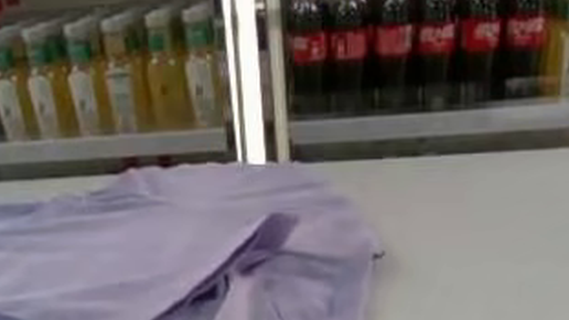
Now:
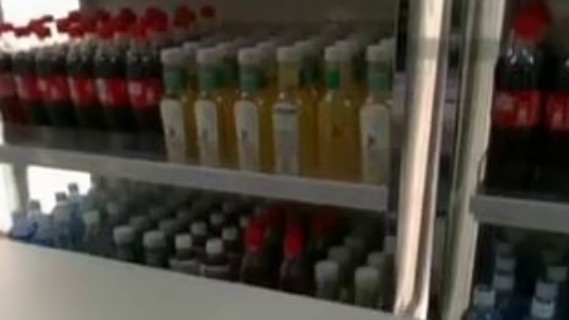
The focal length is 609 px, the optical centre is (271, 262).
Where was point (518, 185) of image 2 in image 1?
[321, 109]
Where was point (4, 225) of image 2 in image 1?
out of view
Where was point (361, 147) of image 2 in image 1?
[191, 98]
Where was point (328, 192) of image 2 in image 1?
[169, 141]
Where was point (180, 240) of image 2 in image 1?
hidden
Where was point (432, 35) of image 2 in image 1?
out of view
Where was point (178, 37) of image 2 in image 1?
out of view
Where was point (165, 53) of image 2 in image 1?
out of view
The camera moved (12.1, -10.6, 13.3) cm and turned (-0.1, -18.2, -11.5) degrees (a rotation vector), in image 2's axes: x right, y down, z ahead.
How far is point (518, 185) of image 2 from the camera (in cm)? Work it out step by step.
Same point in image 1: (321, 109)
Lens distortion: small
With the camera's turn undone = (321, 109) rotated by (0.1, 18.2, 11.5) degrees = (561, 129)
Parallax in y = 129 - 185 = -56 px
Pixels from centre = 129 - 262 = -133 px
Depth = (focal length × move down - pixels from centre × move ahead) / parallax = (609 × (-10.6) - (-133) × 13.3) / (-56) = (-6455.4 - (-1768.9)) / (-56) = -4686.5 / (-56) = 83.7 cm
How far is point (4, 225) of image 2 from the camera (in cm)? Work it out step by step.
Same point in image 1: out of view, so can't triangulate
Estimated depth ≈ 231.2 cm
